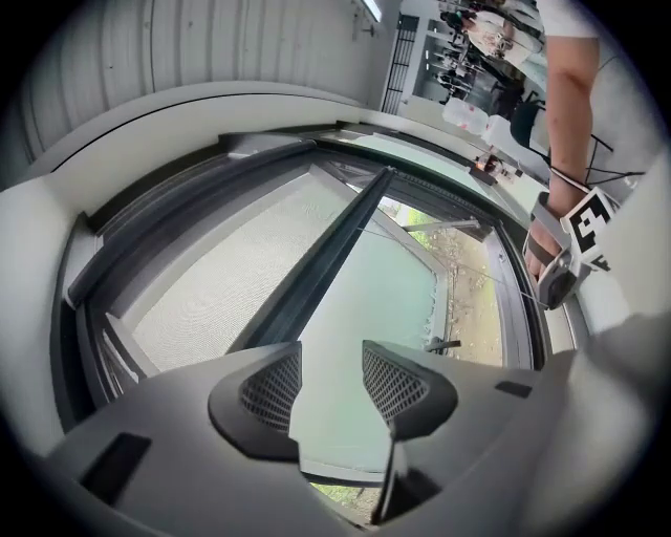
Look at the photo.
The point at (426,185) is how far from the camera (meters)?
About 0.465 m.
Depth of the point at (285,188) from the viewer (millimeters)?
520 mm.
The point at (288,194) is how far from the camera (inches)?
Approximately 20.2 in.
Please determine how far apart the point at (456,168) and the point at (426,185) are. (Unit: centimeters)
Approximately 169.7 cm.
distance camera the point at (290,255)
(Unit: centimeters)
Around 41.4 cm.
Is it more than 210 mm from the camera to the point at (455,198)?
Yes.
